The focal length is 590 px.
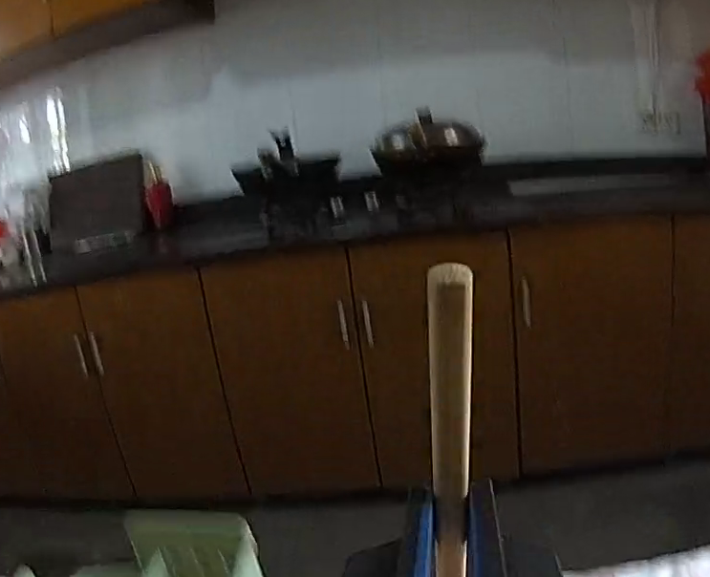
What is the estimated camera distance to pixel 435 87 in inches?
71.21

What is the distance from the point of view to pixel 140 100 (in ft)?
6.321

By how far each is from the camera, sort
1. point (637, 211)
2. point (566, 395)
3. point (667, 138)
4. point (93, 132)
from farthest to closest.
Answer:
point (93, 132) → point (667, 138) → point (566, 395) → point (637, 211)

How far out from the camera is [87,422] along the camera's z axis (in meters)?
1.574

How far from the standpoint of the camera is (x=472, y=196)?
1580mm

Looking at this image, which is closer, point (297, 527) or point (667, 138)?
point (297, 527)

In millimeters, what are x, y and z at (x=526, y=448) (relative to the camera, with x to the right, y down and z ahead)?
(442, 416, 1453)

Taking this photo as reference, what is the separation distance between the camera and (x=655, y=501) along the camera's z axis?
4.312ft

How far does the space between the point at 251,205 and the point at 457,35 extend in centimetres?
86.3

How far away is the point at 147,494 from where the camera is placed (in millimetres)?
1616

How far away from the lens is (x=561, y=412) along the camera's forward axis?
1416 mm

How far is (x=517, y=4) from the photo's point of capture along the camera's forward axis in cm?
171.2

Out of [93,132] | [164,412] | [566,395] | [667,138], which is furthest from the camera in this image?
[93,132]

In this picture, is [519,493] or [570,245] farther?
[519,493]

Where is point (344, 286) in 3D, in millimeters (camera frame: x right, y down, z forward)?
(-25, -6, 1399)

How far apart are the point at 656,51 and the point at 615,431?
1.259m

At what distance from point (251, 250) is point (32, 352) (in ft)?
2.500

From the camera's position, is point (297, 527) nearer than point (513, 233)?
No

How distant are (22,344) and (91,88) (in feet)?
3.164

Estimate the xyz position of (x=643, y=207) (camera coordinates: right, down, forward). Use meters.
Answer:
(0.674, -0.205, 1.273)

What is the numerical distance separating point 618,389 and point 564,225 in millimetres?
453

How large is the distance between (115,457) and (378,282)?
94.2cm

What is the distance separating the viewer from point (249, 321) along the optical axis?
4.739 ft
